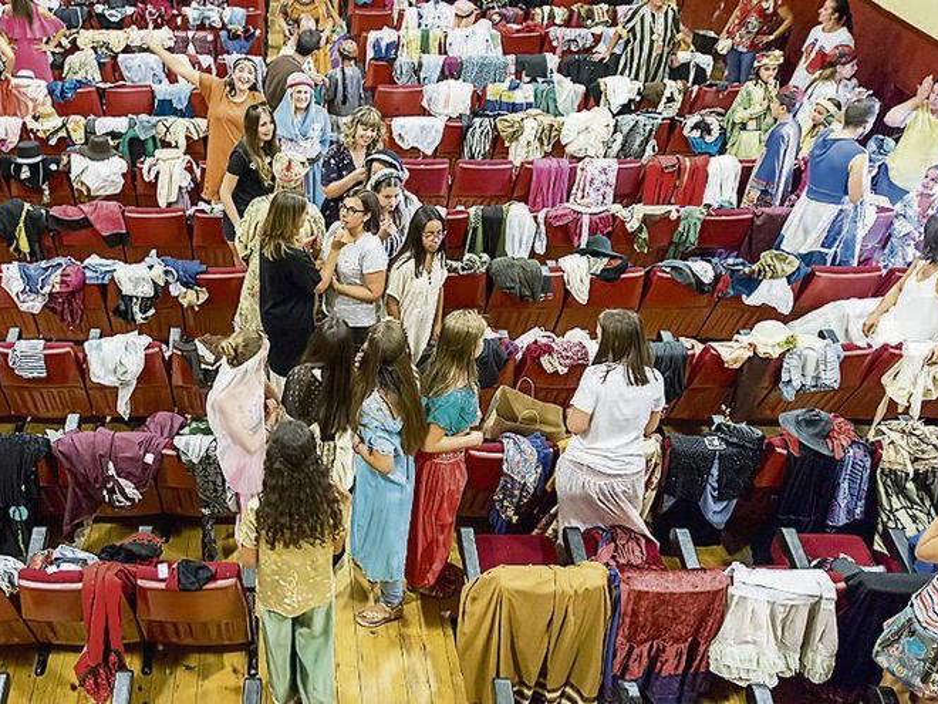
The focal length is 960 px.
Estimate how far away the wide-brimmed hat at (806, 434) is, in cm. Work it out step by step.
Edge pixels: (779, 425), (833, 425)
Real size ≈ 26.8 cm
Size in the image = 833 - 779 = 54 px
Distance = focal length × real size / size in the image = 960 × 26.8 / 54 = 476.4 cm
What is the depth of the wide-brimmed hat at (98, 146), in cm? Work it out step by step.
Edge pixels: (80, 149), (114, 150)
Real size ≈ 24.9 cm
Size in the image = √((114 - 80)² + (150 - 149)²) = 34 px
Distance = focal length × real size / size in the image = 960 × 24.9 / 34 = 703.1 cm
